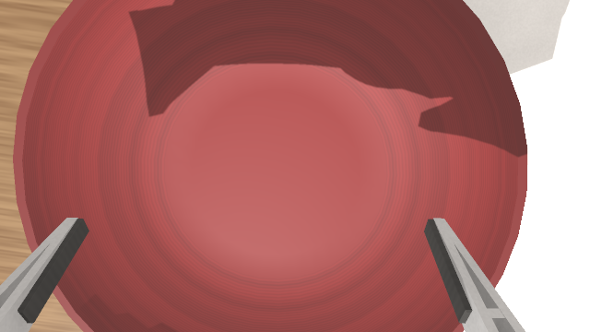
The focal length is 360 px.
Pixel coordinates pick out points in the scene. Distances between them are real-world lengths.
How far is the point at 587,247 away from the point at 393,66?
11.8 cm

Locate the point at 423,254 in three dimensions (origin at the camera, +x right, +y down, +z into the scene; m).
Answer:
(0.050, 0.034, 0.140)

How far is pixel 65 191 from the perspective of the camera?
12.7 centimetres

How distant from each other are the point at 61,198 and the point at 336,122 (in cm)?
10.3

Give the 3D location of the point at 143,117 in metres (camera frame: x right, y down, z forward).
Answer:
(-0.058, -0.018, 0.137)

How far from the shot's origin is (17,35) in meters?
0.140

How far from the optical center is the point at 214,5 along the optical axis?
0.401 feet

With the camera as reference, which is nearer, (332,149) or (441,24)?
(441,24)

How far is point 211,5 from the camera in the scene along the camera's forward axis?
0.122m

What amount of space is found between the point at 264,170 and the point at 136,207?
0.053 m

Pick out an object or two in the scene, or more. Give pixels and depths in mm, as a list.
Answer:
- bowl [268,161]: 145 mm

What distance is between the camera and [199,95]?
0.140 m

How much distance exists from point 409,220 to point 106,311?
119mm

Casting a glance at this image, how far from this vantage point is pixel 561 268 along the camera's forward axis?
0.157 metres

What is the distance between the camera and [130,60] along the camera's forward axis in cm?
12.5

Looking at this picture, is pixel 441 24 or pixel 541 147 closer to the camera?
pixel 441 24

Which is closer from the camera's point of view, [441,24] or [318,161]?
[441,24]

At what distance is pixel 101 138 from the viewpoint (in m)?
0.131
